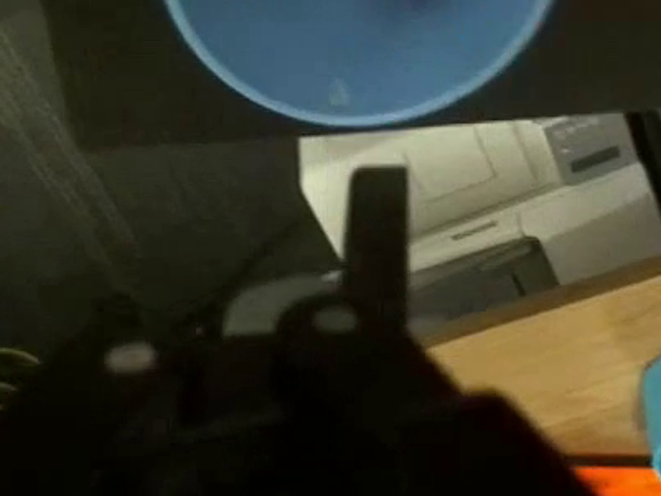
pixel <490, 101> distance to camera ... 46 cm
the cup located at <351, 12> → pixel <424, 163> length ... 116 cm
distance from camera to the cup located at <351, 12> ... 33 cm
dist pixel <468, 134> to pixel <48, 322> ... 94 cm
closer one (pixel <468, 134>, pixel <63, 193>) ... Pixel <468, 134>
Euclidean distance pixel <490, 101> to pixel <63, 193> ... 152 cm
